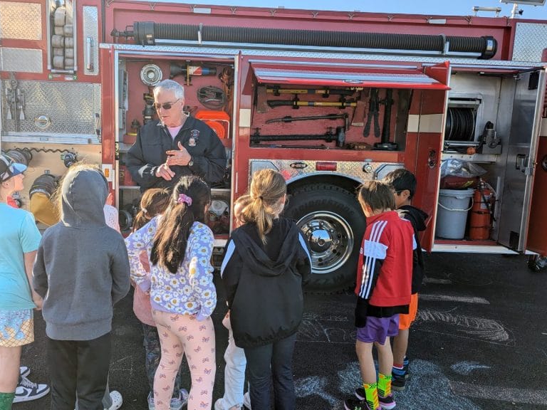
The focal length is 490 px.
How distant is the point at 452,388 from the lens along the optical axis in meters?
3.40

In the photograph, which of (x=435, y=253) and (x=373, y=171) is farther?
(x=435, y=253)

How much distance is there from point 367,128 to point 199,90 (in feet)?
6.09

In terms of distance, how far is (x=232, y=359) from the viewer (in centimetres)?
266

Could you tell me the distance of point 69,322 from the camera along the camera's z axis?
214cm

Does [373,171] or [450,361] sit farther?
[373,171]

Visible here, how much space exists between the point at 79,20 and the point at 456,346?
4.38 metres

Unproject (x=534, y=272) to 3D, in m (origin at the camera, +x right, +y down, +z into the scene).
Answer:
(3.27, 0.85, 6.46)

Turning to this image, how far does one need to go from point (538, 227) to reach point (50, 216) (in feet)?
15.8

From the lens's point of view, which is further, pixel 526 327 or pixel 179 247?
pixel 526 327

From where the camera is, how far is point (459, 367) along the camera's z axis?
3708mm

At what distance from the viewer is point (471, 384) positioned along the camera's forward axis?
3.47m

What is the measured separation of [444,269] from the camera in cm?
642

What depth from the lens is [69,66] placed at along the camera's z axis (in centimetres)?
457

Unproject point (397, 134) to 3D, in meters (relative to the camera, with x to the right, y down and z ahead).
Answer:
(1.32, -0.75, 5.41)

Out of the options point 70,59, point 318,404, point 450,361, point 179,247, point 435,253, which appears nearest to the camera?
point 179,247

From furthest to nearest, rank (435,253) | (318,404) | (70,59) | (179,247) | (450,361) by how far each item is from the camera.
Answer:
(435,253) > (70,59) > (450,361) > (318,404) > (179,247)

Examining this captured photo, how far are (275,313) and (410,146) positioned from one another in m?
3.25

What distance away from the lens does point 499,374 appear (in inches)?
143

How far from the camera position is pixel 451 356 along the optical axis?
3.87 metres

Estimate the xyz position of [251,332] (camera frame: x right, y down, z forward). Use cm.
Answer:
(-11, 61, 238)

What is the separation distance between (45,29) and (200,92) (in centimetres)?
157

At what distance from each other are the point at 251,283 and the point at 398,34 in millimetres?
3749
